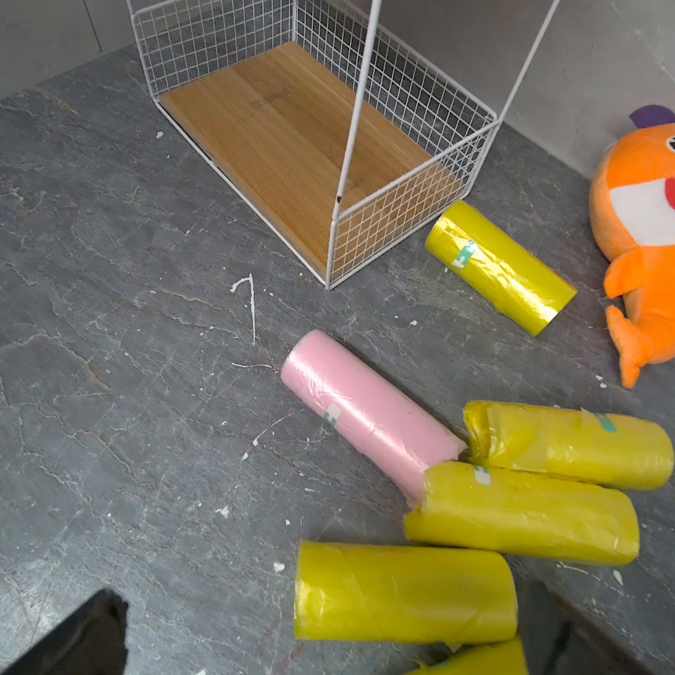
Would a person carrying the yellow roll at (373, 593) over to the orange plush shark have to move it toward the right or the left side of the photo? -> right
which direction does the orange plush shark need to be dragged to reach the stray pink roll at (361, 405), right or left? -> left
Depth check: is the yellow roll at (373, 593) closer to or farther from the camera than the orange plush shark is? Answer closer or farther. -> closer
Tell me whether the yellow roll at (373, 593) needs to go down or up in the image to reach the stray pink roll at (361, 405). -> up
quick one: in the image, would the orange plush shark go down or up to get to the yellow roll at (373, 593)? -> down
